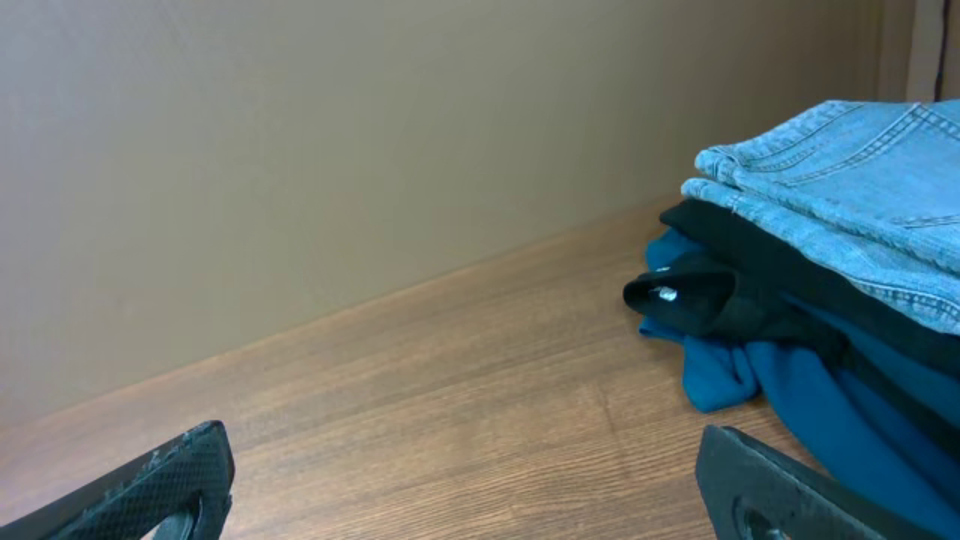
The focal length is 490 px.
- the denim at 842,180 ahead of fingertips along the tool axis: 11.9 inches.
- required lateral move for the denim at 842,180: Right.
